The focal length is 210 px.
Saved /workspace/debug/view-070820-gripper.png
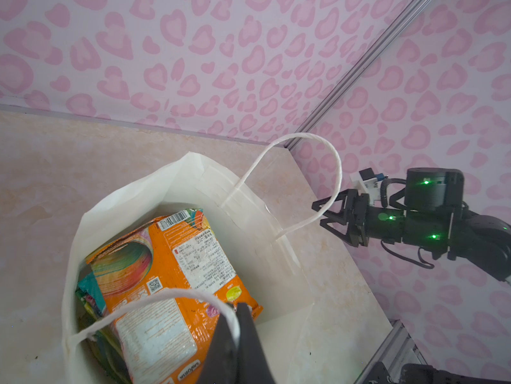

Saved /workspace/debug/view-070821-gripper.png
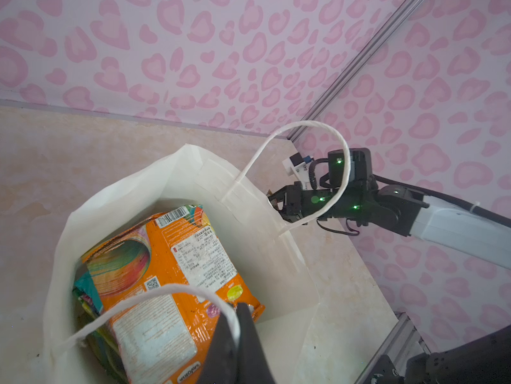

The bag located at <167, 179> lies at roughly 0.225 metres from the camera.
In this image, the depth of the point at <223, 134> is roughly 0.708 metres.
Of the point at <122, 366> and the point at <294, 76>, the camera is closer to the point at <122, 366>.
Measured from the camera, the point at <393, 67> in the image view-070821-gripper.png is 0.741 metres away.
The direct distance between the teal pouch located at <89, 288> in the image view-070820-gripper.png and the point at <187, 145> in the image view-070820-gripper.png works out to 0.470 metres.
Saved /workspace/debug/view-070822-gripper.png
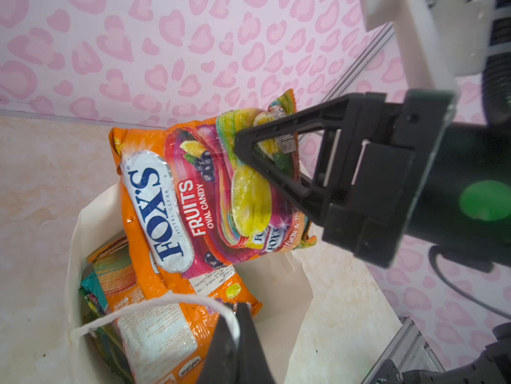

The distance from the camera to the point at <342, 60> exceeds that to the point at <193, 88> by 0.195 metres.
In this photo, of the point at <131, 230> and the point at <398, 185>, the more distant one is the point at <131, 230>.
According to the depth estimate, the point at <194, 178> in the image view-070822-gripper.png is 0.153 metres from the camera.
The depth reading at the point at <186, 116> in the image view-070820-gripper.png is 0.628 metres.
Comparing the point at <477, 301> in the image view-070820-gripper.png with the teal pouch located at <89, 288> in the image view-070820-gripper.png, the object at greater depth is the point at <477, 301> in the image view-070820-gripper.png.
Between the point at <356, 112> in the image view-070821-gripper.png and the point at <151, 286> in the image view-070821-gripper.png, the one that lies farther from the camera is the point at <356, 112> in the image view-070821-gripper.png.
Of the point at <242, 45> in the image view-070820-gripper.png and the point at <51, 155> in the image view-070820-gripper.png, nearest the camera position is the point at <51, 155> in the image view-070820-gripper.png.
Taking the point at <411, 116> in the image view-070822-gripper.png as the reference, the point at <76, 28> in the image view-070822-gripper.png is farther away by 0.280 metres.
